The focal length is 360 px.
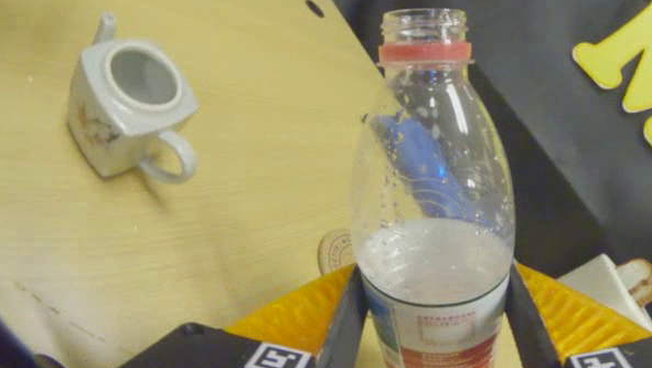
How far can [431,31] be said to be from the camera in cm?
9.6

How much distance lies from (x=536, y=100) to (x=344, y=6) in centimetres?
60.2

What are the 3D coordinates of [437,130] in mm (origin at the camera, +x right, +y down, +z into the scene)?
(34, -18, 102)

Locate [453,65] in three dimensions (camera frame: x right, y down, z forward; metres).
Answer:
(0.039, -0.042, 0.099)

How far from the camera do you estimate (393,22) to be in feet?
0.33

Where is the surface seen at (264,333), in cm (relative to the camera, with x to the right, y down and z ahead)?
(-2.4, 5.4, 10.5)

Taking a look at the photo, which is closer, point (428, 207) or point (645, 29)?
point (428, 207)

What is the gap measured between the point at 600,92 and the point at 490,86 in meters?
0.22

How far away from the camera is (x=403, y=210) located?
0.11m

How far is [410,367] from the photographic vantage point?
5.55 inches

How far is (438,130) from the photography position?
0.10 metres

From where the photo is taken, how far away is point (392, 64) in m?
0.10

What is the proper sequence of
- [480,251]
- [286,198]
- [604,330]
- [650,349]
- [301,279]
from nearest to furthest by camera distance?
1. [650,349]
2. [604,330]
3. [480,251]
4. [301,279]
5. [286,198]

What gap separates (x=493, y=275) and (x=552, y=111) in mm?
563

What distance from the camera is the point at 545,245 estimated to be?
1.836ft

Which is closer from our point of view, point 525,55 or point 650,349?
point 650,349

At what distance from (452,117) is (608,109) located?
58.3cm

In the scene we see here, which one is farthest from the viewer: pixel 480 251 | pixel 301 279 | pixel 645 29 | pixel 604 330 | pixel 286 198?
pixel 645 29

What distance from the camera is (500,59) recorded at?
582 mm

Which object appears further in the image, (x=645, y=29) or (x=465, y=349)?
(x=645, y=29)

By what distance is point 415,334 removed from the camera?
125 millimetres

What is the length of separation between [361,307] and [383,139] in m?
0.08

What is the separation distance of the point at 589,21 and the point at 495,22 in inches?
7.94
